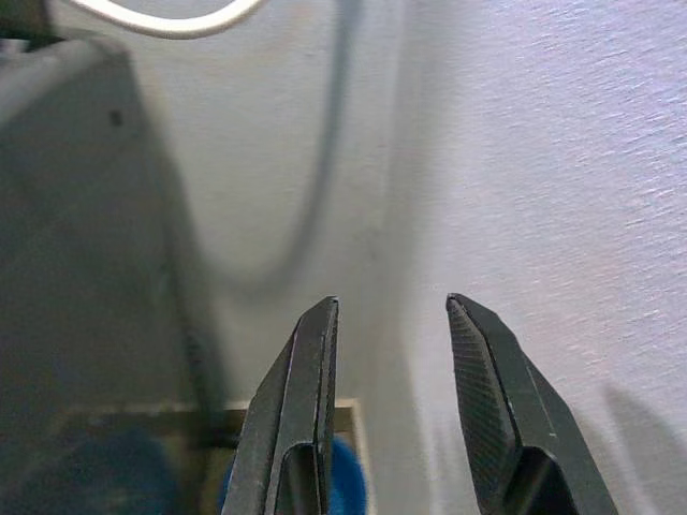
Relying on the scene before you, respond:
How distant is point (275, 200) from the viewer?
636 millimetres

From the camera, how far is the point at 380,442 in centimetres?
74.2

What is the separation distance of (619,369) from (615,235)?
5.2 centimetres

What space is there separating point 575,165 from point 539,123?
4.1 centimetres

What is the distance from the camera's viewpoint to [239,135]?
58.3 centimetres

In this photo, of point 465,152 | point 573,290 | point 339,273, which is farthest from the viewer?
point 339,273

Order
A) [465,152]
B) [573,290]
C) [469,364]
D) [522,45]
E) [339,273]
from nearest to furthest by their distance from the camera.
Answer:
[469,364], [573,290], [522,45], [465,152], [339,273]

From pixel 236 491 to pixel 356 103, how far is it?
0.561 metres

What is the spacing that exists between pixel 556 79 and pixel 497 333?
0.553 ft

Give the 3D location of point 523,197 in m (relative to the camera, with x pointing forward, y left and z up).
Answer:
(0.241, -0.099, 0.030)

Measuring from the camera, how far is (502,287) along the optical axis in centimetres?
27.1

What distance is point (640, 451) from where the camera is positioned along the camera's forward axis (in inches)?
6.20

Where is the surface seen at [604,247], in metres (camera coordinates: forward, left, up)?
(0.175, -0.105, 0.002)

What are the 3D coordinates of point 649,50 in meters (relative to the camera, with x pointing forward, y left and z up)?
(0.150, -0.106, 0.070)

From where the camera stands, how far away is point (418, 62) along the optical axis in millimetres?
477

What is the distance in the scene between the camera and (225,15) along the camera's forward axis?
39.4 cm

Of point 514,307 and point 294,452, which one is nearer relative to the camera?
point 294,452

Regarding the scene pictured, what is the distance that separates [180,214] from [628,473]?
590 millimetres

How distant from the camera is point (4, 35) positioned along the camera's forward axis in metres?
0.377

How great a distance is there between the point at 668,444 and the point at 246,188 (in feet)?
1.837

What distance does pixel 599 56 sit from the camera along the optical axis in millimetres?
176

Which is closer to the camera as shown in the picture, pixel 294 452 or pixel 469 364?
pixel 294 452

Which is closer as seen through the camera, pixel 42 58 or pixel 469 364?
pixel 469 364
